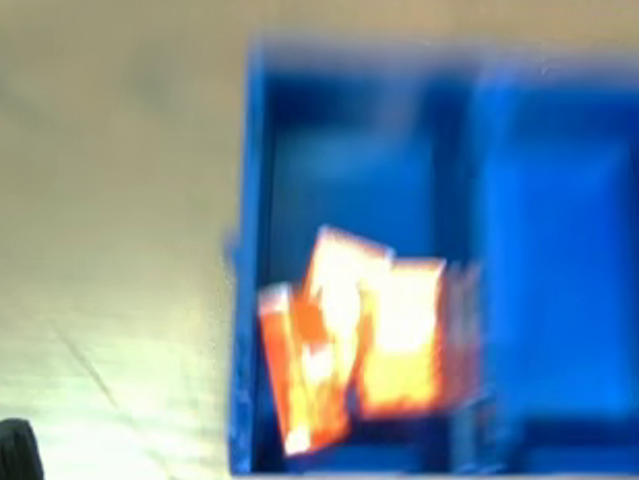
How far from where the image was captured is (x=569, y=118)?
30.6 cm

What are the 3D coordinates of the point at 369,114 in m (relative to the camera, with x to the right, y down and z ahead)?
(0.023, -0.058, 0.309)

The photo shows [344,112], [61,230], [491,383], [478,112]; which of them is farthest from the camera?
[61,230]

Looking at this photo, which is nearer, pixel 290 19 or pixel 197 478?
pixel 197 478

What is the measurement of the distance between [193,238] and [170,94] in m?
0.079

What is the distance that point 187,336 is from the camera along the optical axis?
324 mm

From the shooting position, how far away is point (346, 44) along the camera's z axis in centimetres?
36.2

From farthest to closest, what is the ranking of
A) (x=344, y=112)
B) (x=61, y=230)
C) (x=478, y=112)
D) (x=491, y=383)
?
(x=61, y=230) > (x=344, y=112) > (x=478, y=112) > (x=491, y=383)

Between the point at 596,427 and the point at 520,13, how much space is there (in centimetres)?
22.6

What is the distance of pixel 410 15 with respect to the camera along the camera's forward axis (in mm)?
368

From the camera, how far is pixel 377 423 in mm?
293

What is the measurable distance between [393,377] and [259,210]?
0.313 feet

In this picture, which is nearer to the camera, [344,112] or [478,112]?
[478,112]

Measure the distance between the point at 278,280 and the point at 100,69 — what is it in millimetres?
146

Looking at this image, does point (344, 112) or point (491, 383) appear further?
point (344, 112)

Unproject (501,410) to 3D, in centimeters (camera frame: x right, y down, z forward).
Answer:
(6.6, 6.2, 24.1)

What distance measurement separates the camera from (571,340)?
0.326m

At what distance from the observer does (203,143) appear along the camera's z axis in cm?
34.7

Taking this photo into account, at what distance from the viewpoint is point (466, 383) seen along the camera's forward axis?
26.8 cm

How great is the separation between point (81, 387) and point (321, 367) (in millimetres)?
114

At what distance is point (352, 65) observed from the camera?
0.894 ft

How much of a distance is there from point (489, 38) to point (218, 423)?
0.816 ft

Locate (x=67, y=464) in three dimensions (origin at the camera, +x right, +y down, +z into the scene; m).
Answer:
(-0.113, 0.101, 0.308)
